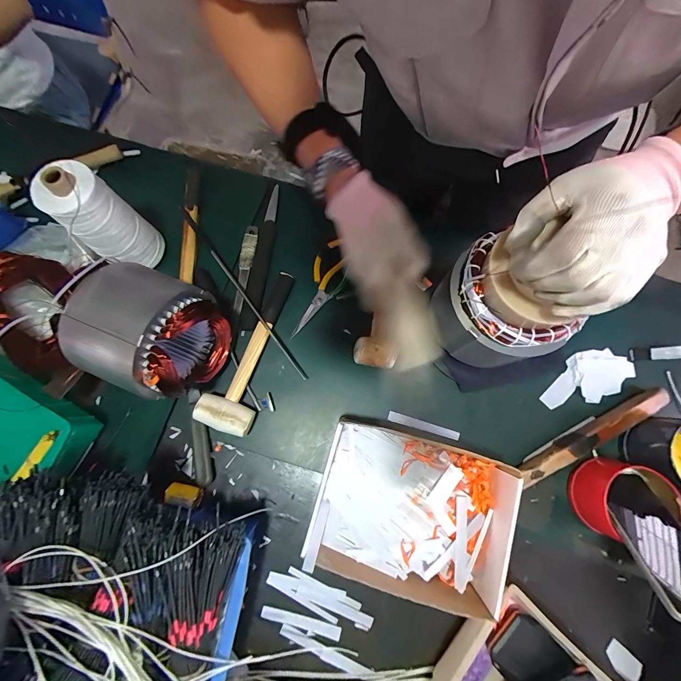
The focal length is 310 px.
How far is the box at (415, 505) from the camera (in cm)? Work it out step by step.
Opposite edges: (317, 495), (511, 552)
Physical span parallel to the image plane ≈ 27.2 cm
Apparent span = √((511 − 317)² + (552 − 495)²) = 202 px
Depth = focal length × physical span ÷ apparent span = 310 × 27.2 ÷ 202 = 41.7 cm
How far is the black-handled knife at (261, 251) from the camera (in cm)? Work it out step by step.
Opposite edges: (276, 184), (247, 331)
Physical span parallel to the image plane ≈ 25.7 cm
Apparent span = √((276 − 247)² + (331 − 184)²) = 150 px
Depth = focal length × physical span ÷ apparent span = 310 × 25.7 ÷ 150 = 53.1 cm
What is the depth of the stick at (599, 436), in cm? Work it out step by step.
Opposite edges: (521, 475), (666, 392)
Physical span parallel to the image plane ≈ 24.6 cm
Apparent span = √((666 − 521)² + (475 − 392)²) = 167 px
Depth = focal length × physical span ÷ apparent span = 310 × 24.6 ÷ 167 = 45.7 cm
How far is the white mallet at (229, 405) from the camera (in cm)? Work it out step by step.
Opposite edges: (293, 279), (201, 423)
Physical span parallel to the image plane ≈ 26.4 cm
Apparent span = √((293 − 201)² + (423 − 279)²) = 171 px
Depth = focal length × physical span ÷ apparent span = 310 × 26.4 ÷ 171 = 47.9 cm
